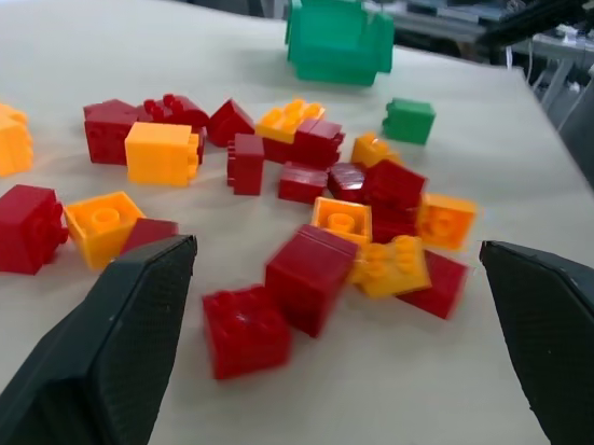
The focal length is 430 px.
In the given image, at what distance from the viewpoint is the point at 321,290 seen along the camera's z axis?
0.581 feet

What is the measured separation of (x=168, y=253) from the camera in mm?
85

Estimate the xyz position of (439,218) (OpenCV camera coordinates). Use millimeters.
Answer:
(85, -3, 251)

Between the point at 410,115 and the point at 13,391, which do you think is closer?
the point at 13,391

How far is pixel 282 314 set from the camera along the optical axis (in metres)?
0.194

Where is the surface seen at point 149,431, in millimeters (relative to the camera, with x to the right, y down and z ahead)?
(-26, 36, 74)

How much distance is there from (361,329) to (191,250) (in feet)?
0.417

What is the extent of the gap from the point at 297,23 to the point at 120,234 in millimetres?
383

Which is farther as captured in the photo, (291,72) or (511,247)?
(291,72)

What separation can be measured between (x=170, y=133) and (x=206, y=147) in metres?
0.058

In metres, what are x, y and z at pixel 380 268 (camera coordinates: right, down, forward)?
(0.042, 0.023, 0.213)

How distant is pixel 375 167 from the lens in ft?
0.917

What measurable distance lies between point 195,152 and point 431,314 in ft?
0.571

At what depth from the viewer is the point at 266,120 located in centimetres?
32.1

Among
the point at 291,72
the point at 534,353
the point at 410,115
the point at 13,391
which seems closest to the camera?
the point at 13,391

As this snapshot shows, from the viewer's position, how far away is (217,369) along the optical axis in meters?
0.168

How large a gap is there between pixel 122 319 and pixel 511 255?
76mm

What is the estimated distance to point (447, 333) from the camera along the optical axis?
0.692 ft

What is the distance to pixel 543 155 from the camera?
0.443 m

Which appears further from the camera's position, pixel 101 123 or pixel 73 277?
pixel 101 123

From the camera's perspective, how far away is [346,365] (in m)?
0.186

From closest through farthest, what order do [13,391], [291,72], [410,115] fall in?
[13,391] < [410,115] < [291,72]

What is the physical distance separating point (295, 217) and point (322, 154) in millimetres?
64
